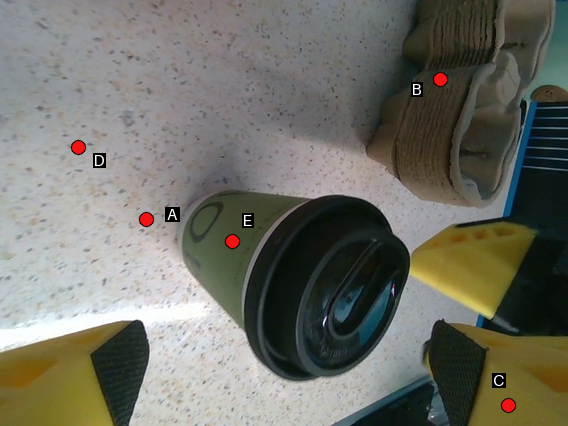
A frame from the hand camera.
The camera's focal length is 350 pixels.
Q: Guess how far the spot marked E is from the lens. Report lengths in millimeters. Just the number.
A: 161
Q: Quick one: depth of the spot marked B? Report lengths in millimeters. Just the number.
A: 269
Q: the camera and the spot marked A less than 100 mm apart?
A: no
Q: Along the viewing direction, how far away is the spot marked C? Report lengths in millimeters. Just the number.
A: 62
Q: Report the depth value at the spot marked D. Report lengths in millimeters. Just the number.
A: 178
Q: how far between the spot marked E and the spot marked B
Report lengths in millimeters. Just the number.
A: 217
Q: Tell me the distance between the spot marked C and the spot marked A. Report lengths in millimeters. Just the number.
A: 194
